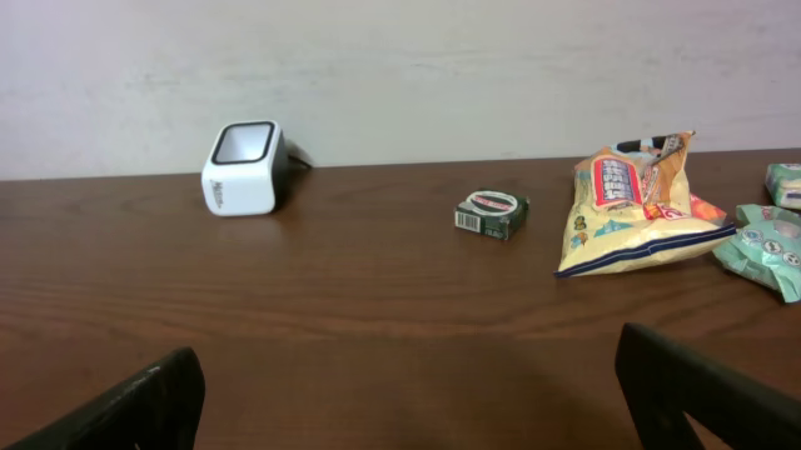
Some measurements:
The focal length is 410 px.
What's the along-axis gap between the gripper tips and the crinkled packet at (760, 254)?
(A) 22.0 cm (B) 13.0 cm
A
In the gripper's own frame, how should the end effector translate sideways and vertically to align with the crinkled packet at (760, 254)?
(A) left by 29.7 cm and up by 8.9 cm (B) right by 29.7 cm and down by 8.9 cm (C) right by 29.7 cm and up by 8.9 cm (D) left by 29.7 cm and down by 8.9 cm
B
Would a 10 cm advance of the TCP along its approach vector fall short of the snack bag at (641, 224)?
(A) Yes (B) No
A
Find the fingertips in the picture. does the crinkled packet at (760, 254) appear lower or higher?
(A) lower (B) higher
B
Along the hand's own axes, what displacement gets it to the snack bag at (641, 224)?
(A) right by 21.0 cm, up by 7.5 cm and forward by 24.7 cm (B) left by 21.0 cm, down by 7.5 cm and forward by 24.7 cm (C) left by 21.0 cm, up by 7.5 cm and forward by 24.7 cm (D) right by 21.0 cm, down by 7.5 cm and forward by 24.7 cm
D
